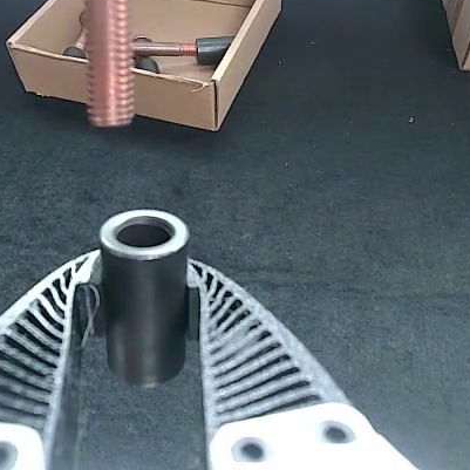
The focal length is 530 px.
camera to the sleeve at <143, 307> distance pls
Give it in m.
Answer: 0.116 m
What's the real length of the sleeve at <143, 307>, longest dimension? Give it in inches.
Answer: 1.7 in
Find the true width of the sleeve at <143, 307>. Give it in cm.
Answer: 2.0 cm
